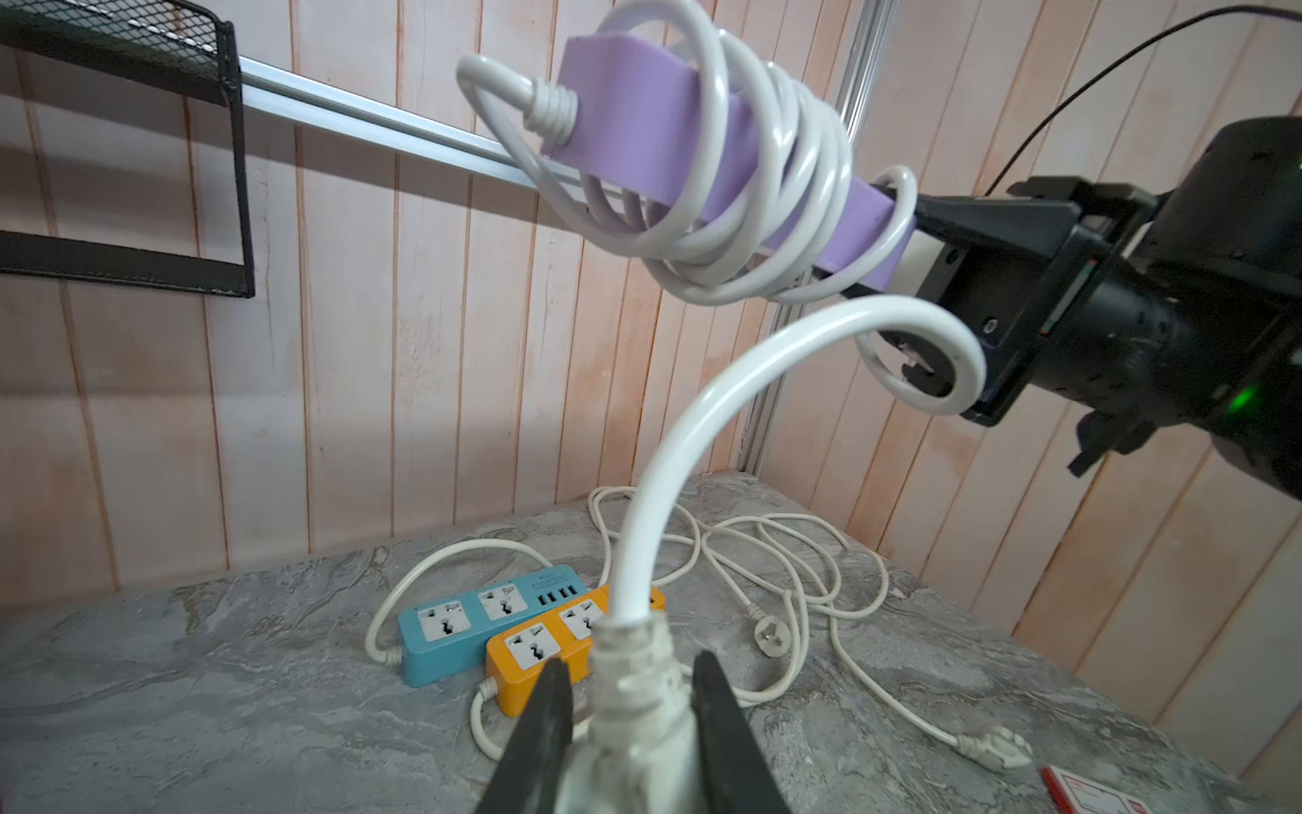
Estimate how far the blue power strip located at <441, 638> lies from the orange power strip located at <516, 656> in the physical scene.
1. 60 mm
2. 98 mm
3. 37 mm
1. 60 mm
